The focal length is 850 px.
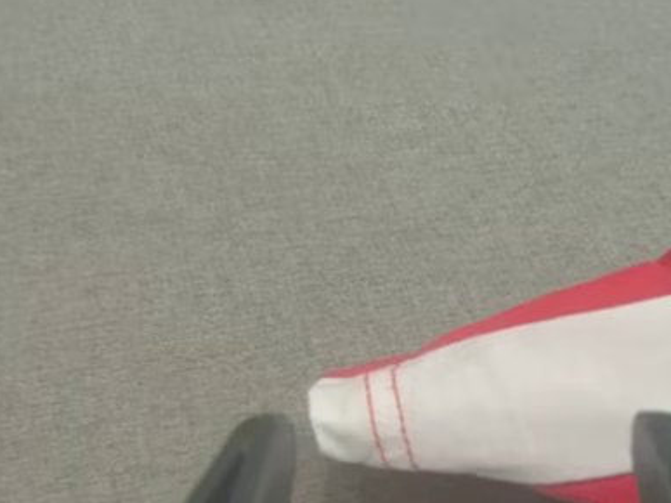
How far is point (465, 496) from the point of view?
0.190 metres

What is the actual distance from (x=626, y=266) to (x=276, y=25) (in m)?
0.167

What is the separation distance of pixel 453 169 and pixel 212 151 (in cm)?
7.3

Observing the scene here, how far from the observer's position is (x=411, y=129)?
286 mm

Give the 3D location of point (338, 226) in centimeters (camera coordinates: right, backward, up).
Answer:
(0.2, -25.1, 0.7)

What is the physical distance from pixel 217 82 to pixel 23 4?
3.46 inches

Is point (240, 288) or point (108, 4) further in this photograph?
point (108, 4)

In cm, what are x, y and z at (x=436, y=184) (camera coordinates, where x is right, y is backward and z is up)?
(3.1, -26.6, 2.0)

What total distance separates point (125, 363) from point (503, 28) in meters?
0.203

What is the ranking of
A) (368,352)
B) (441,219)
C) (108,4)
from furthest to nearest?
(108,4)
(441,219)
(368,352)

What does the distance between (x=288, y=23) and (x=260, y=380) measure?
170 millimetres

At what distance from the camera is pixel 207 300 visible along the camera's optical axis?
230 mm

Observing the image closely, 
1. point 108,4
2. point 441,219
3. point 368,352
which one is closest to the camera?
point 368,352

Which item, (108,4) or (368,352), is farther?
(108,4)

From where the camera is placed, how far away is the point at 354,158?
0.897 ft

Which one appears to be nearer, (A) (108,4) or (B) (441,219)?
(B) (441,219)

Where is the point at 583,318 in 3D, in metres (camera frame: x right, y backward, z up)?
(0.047, -0.157, -0.012)

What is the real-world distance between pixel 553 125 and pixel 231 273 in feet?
0.409

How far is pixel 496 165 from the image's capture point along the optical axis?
27.4 centimetres

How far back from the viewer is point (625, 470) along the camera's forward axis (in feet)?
0.482

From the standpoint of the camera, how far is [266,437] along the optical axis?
0.319 ft

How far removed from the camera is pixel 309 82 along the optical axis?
0.304 metres

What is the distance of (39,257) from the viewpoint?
24.0 centimetres
